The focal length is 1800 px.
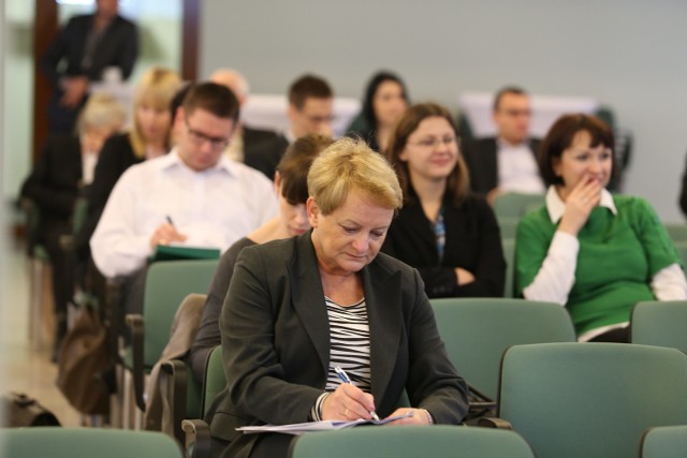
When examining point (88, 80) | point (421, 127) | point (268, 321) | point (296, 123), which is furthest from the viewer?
point (88, 80)

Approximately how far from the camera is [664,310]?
5.33m

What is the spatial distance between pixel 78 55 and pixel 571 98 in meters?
4.17

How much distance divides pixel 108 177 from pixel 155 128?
0.34 m

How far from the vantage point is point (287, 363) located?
162 inches

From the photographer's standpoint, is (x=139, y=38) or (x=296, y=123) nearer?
(x=296, y=123)

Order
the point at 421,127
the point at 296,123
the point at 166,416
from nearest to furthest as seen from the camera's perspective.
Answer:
the point at 166,416, the point at 421,127, the point at 296,123

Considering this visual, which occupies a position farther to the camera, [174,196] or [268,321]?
[174,196]

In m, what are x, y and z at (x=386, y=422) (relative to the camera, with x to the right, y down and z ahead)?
(0.09, 0.42, 3.90)

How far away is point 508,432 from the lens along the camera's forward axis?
11.0 feet

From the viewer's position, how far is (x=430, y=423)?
401cm

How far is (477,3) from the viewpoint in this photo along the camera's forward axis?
14.9 m

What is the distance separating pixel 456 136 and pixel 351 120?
7.45 m

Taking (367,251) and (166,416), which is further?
(166,416)

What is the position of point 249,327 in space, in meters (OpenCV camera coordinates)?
(-0.21, 0.22, 4.07)

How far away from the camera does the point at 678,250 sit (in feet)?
23.2

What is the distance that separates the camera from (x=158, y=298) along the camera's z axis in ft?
19.7

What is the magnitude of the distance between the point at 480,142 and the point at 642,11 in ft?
13.2

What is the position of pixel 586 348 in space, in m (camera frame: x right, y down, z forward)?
(0.60, 0.29, 4.44)

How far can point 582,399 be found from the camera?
14.5 ft

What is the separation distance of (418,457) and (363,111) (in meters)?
8.69

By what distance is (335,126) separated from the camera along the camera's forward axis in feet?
45.1

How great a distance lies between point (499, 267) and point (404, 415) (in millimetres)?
2566
